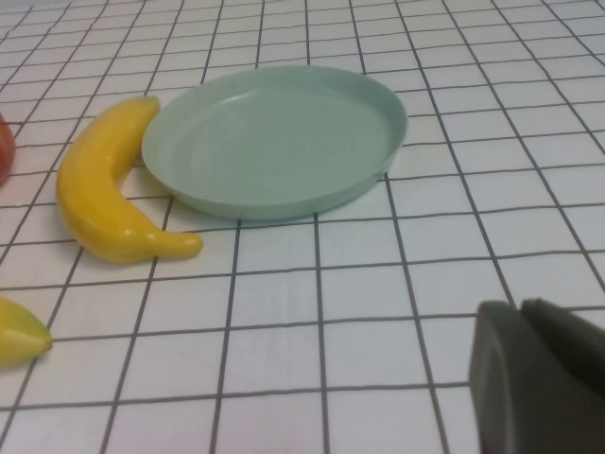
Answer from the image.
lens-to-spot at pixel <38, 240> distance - 375 mm.
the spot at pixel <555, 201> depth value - 357 mm.
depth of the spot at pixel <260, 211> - 352 mm.
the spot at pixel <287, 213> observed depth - 355 mm.
